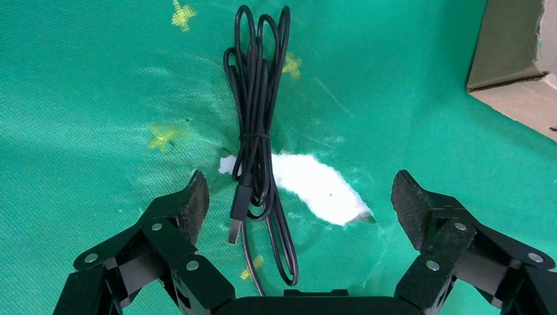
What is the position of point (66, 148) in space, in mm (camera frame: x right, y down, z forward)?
(-98, -6, 130)

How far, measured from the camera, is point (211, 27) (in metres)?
0.15

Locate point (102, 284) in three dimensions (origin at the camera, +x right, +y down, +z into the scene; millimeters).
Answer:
(-49, 34, 78)

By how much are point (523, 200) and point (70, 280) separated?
29.6cm

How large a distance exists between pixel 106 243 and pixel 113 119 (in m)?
0.07

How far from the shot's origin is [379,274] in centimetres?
18.5

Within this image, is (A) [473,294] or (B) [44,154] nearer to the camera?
(B) [44,154]

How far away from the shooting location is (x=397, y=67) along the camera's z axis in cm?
18.8

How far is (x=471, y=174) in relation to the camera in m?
0.21

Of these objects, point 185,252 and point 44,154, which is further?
point 44,154

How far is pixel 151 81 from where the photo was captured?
0.14 metres

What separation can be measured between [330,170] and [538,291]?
0.357ft

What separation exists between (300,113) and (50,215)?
0.434 feet

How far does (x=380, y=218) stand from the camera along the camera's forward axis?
18.5cm

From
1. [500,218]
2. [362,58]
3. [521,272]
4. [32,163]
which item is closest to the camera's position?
[521,272]

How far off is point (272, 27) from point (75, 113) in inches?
4.20

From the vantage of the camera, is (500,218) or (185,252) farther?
(500,218)

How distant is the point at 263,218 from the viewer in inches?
5.98

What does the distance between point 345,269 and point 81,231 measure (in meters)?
0.14

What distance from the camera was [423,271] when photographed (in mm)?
77

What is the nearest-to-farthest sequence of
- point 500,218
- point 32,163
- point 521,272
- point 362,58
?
point 521,272, point 32,163, point 362,58, point 500,218

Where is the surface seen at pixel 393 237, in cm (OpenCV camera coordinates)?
(7.5, 5.1, 18.8)

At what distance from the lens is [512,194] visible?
0.23m
